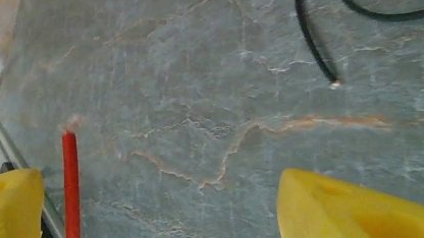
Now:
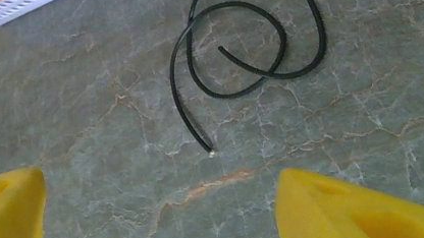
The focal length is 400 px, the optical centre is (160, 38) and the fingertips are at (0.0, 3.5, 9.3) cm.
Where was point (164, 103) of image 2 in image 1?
[279, 6]
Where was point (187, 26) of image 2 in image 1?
out of view
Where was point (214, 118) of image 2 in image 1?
[350, 41]
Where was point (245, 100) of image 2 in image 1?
[407, 26]
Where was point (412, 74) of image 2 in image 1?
out of view
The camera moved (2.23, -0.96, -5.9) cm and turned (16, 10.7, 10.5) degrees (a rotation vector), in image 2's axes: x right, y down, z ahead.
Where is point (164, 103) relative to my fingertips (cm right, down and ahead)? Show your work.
In image 1: (279, 6)
Lens distortion: small
Corrected for the turn = (279, 6) rotated by (-16, -10.7, -10.5) degrees = (204, 104)
Shift in x = 204 - 164 = 40 px
Pixels from centre = 204 - 160 = 44 px
Depth = (focal length * move right - pixels from centre * move ahead) / shift = (400 * 2.23 - 44 * (-5.9)) / 40 = (892 - (-259.6)) / 40 = 1151.6 / 40 = 28.8 cm
Right of the camera = (x - centre x) * depth / focal length = (164 - 160) * 28.8 / 400 = 0.3 cm
Down from the camera = (y - centre y) * depth / focal length = (103 - 38) * 28.8 / 400 = 4.7 cm
From the fingertips = (right, down, depth) - fingertips = (0.3, 4.7, 28.8) - (0.0, 3.5, 9.3) = (0.3, 1.2, 19.5) cm
Would closing now pinch that exact spot? no
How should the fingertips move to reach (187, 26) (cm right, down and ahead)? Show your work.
In image 1: out of view, so can't triangulate
Depth ≈ 27.7 cm
Right of the camera = (x - centre x) * depth / focal length = (187 - 160) * 27.7 / 400 = 1.9 cm
Down from the camera = (y - centre y) * depth / focal length = (26 - 38) * 27.7 / 400 = -0.8 cm
From the fingertips = (right, down, depth) - fingertips = (1.9, -0.8, 27.7) - (0.0, 3.5, 9.3) = (1.9, -4.3, 18.4) cm
Would closing now pinch that exact spot? no
